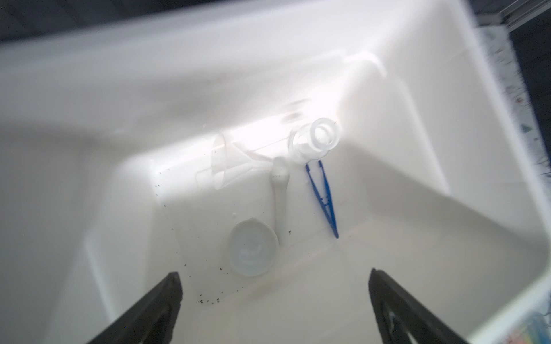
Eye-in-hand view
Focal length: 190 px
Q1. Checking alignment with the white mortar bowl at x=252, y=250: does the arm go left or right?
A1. left

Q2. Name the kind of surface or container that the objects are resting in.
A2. A white plastic bin

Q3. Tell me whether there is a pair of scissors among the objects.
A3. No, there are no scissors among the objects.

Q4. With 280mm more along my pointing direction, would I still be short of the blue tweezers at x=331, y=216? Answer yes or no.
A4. No

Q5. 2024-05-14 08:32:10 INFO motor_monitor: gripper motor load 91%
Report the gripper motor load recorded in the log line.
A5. The gripper motor load recorded is 91%.

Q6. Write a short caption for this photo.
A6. Small lab-style tools seen from above

